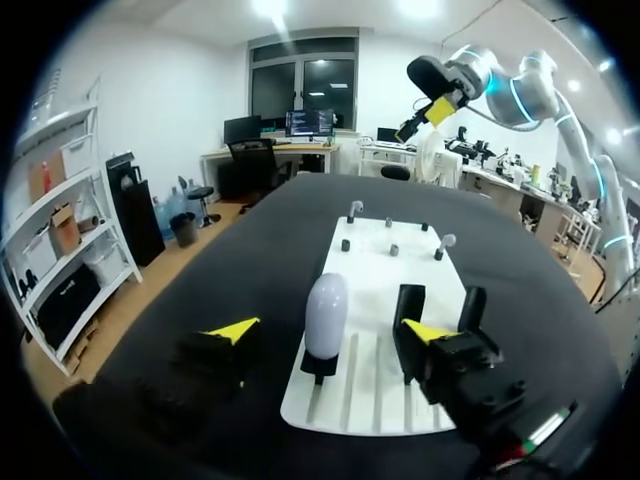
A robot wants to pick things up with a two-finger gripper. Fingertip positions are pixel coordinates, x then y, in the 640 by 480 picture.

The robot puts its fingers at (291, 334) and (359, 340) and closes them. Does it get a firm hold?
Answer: Yes

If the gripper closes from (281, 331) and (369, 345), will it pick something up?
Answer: Yes

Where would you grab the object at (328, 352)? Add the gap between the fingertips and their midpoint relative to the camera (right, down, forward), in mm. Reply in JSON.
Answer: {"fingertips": [[290, 327], [362, 336]], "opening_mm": 44, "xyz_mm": [-2, 53, 118]}

